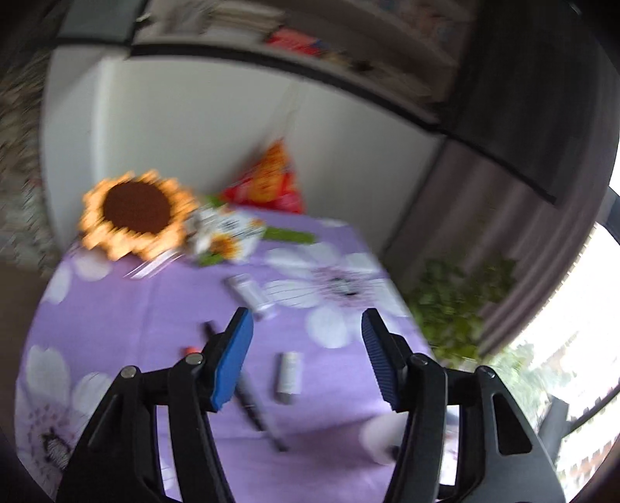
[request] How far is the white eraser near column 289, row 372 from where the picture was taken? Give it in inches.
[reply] About 9 in
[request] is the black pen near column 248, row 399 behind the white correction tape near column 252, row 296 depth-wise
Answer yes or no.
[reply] No
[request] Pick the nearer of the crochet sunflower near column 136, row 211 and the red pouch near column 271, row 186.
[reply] The crochet sunflower
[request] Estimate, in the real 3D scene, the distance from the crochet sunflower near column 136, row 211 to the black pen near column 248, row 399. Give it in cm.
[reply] About 29 cm
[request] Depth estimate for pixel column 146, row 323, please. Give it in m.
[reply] About 0.22 m
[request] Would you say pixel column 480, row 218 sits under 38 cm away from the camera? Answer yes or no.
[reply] No
